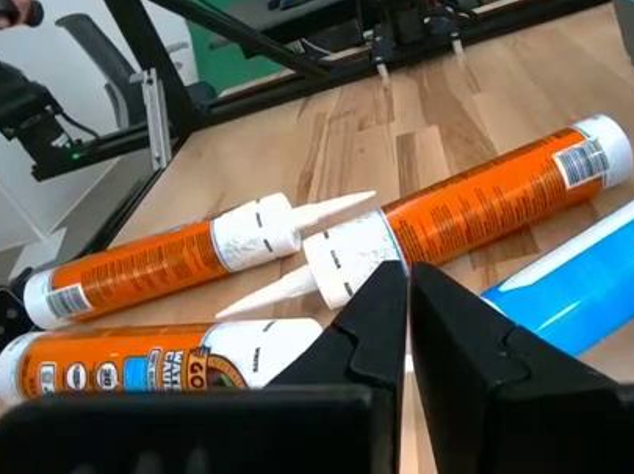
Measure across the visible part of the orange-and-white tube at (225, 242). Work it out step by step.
True size: about 29.3 cm
Edge pixels: (28, 309), (374, 193)
Size in the image = sqrt((374 - 28)^2 + (309 - 193)^2) = 365 px
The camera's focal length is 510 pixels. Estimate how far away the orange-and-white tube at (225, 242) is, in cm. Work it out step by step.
Distance from the camera = focal length * true size / size in the image = 510 * 29.3 / 365 = 40.9 cm
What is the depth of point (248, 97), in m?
0.833
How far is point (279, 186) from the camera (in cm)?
53.9
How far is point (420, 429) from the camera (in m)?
0.257
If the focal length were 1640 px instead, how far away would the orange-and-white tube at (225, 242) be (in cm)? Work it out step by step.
Distance from the camera = focal length * true size / size in the image = 1640 * 29.3 / 365 = 131.6 cm
